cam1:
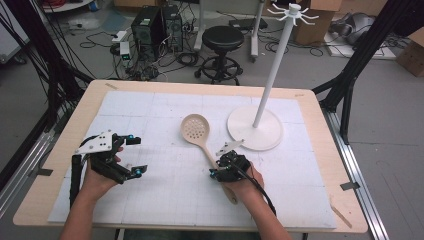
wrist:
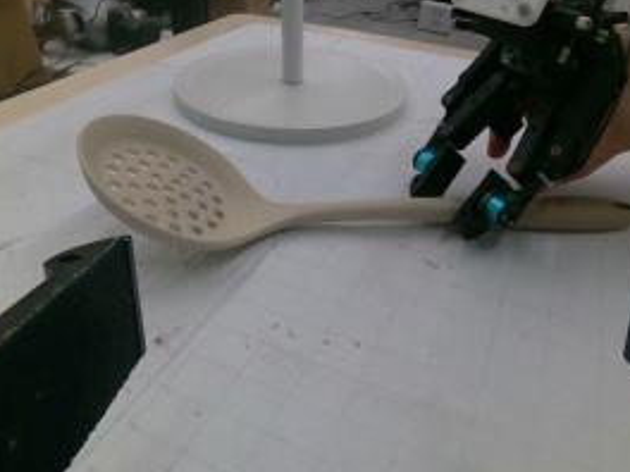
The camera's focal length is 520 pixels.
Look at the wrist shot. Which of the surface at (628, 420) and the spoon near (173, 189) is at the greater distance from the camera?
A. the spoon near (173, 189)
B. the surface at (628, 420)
A
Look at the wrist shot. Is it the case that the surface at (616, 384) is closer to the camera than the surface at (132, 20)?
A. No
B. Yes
B
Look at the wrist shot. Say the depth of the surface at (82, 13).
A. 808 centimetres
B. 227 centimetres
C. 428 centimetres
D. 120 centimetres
B
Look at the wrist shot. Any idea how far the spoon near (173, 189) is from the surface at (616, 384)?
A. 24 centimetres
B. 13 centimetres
A
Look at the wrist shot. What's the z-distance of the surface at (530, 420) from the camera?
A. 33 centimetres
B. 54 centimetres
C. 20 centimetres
C
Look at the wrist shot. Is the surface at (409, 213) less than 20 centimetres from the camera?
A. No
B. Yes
A
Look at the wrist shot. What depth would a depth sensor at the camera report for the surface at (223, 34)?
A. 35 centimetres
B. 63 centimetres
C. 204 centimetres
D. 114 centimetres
B
